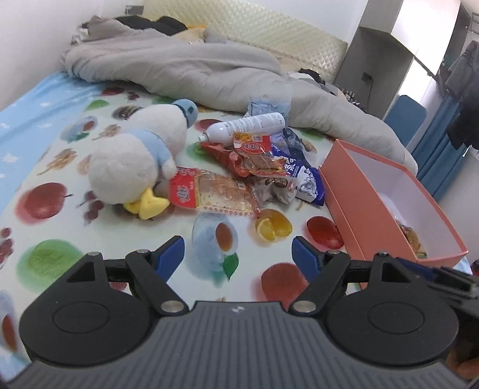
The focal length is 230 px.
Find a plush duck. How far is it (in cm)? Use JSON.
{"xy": [137, 158], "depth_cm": 26.3}
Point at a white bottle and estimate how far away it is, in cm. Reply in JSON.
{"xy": [245, 127], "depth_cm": 50.9}
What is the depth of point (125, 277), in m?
0.09
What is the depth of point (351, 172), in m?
0.41
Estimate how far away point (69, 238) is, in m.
0.23
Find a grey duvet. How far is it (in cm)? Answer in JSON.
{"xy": [185, 68], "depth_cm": 59.1}
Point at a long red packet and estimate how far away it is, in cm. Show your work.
Pixel: (212, 194)
Edge pixels: (169, 184), (257, 200)
Apparent size = √((257 - 169)² + (200 - 184)²) = 89 px
Actual size ≈ 15.8 cm
Distance from the camera = focal length × actual size / apparent size = 230 × 15.8 / 89 = 40.8 cm
